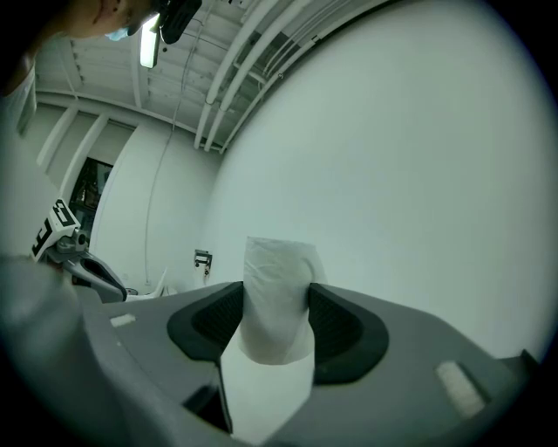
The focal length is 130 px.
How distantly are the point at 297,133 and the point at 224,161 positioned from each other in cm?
164.6

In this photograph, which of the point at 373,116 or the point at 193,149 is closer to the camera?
the point at 373,116

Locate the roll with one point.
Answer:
(277,271)

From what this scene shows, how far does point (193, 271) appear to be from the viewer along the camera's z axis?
4.951ft

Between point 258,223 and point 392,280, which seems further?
point 258,223

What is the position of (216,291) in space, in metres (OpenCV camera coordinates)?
(-0.038, 0.044, 0.072)

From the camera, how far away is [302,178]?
1.029 feet

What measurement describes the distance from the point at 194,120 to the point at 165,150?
630 mm

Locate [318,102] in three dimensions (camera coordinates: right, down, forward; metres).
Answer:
(0.137, -0.400, 0.347)

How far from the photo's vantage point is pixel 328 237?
8.68 inches

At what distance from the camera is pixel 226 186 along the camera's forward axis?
1014 millimetres

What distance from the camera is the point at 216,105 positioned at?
122.0 cm

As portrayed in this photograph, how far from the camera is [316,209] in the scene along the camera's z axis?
25.7cm

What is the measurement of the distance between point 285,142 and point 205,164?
75.11 inches

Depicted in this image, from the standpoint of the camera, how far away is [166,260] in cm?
135.9

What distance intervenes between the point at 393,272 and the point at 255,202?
44.2cm

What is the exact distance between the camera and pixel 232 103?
4.060 feet

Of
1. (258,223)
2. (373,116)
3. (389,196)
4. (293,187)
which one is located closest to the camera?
(389,196)
